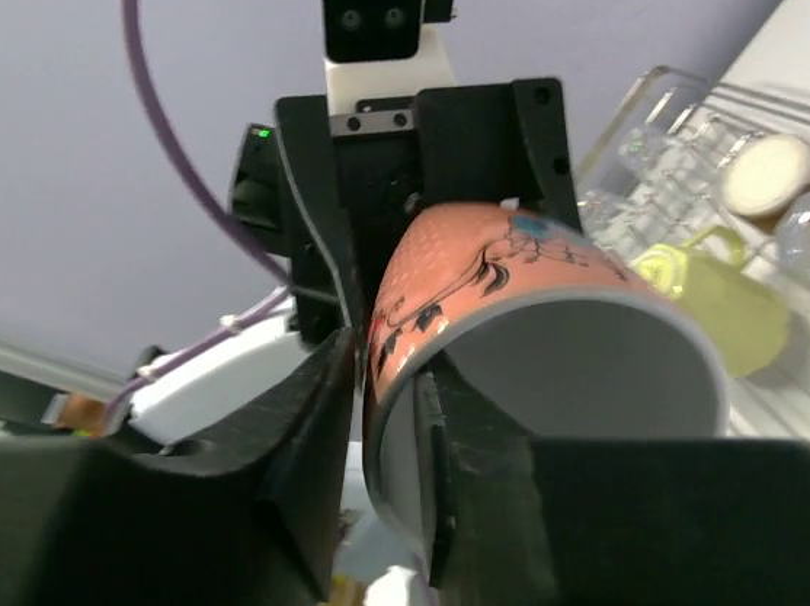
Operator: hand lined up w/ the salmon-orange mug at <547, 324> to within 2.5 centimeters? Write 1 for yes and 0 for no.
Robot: 0
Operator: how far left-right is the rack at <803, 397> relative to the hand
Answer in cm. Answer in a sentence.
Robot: Relative to the jaws, the side-to-side position of the rack at <803, 397> is 31.1 centimeters right.
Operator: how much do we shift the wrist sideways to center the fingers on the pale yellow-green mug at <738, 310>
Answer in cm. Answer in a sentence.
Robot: I need to move sideways to line up with the pale yellow-green mug at <738, 310>, and the move is 25.0 centimeters right.
